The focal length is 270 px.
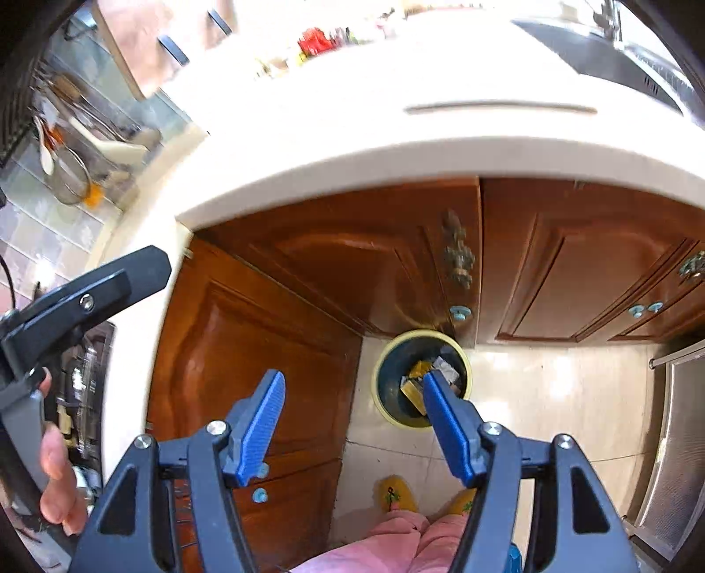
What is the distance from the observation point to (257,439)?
0.254ft

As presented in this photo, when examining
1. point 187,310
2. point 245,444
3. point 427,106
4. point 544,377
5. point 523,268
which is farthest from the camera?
point 544,377

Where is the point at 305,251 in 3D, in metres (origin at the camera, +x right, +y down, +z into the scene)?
(-0.065, -0.069, 0.355)

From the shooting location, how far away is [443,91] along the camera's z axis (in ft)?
0.473

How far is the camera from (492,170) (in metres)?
0.152

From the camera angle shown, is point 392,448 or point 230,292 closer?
point 230,292

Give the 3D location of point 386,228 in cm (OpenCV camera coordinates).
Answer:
(3.3, -7.4, 26.2)

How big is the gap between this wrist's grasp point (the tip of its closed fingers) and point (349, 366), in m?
0.708

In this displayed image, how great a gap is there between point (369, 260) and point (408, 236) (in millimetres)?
86

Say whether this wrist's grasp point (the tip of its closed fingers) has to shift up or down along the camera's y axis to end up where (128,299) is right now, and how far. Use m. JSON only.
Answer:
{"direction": "up", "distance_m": 0.038}

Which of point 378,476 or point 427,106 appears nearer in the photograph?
point 427,106

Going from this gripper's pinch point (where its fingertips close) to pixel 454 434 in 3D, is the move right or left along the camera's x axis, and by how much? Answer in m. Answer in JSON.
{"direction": "right", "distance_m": 0.032}

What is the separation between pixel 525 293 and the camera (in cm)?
36.7

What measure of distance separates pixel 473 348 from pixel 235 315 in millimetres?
677

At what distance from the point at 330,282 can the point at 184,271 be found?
0.237 meters

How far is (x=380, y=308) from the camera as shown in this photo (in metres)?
0.552

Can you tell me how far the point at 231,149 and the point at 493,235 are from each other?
31.8cm

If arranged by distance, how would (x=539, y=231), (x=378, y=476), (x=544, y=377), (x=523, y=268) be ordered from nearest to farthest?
(x=539, y=231)
(x=523, y=268)
(x=544, y=377)
(x=378, y=476)

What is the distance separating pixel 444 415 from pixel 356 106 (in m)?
0.236

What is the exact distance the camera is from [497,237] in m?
0.243

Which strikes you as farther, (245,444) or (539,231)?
(539,231)

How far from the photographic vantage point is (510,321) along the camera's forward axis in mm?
499

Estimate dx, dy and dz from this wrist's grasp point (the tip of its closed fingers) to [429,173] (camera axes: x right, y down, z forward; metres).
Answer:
(0.054, -0.130, 0.044)

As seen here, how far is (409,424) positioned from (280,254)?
18.51 inches

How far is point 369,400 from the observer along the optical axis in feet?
2.782

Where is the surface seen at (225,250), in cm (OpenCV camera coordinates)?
(-20.4, -8.4, 39.2)

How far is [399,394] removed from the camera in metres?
0.772
